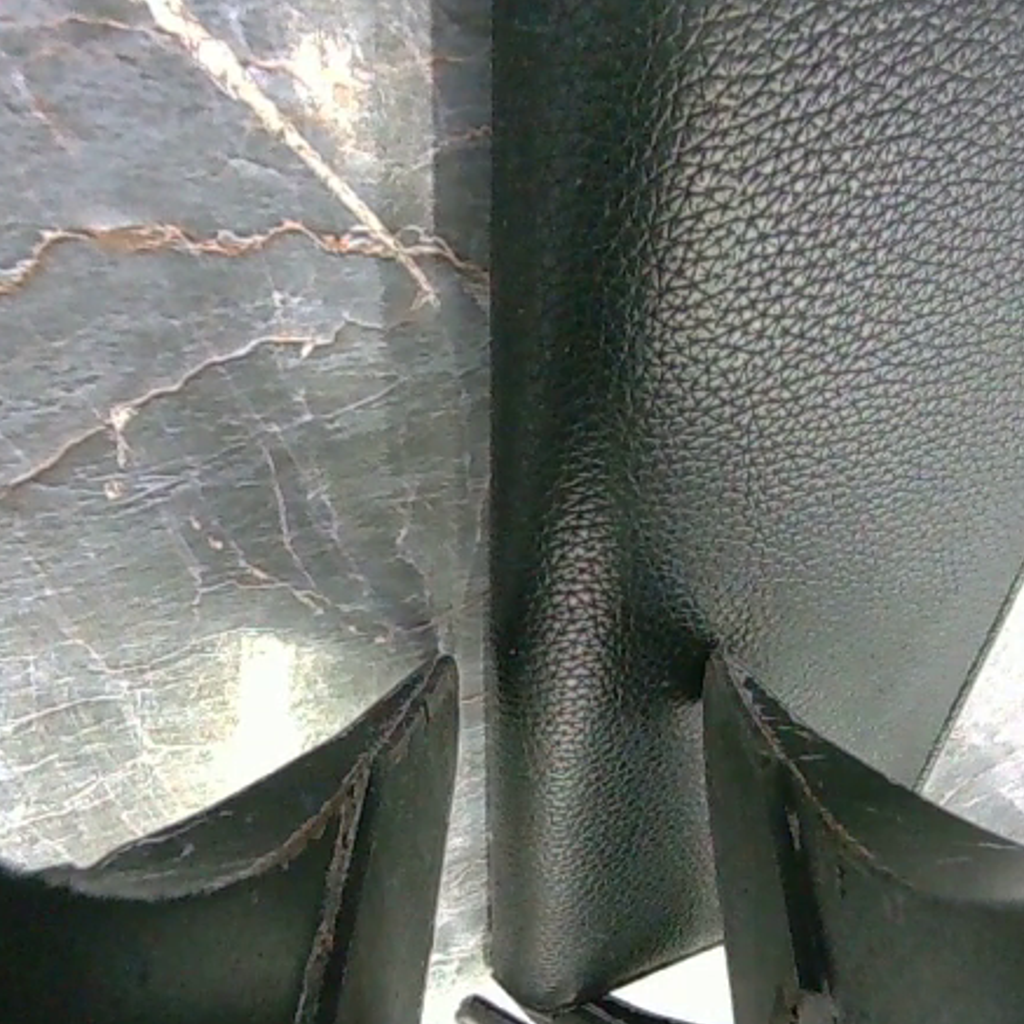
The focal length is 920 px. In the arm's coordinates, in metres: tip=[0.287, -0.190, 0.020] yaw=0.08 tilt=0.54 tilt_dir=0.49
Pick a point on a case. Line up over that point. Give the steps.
Case: at (809, 347)
Spot straight below the gripper: (577, 675)
Gap right in the image ≈ 0.032 m
Gap up in the image ≈ 0.053 m
Image right, in the arm's axes = (cos(yaw), sin(yaw)) = (cos(0.08), sin(0.08)) = (0.997, 0.080)
Image up, in the arm's axes = (-sin(yaw), cos(yaw)) = (-0.080, 0.997)
Move = gap right × image right + gap up × image up = 0.032 × (0.997, 0.080) + 0.053 × (-0.080, 0.997) = (0.028, 0.055) m
New position = tip + move = (0.287, -0.190) + (0.028, 0.055) = (0.315, -0.135) m
Length of the move = √(0.028² + 0.055²) = 0.062 m
Lined up before the move (within 0.02 m)? 0.062 ≥ 0.02, so no
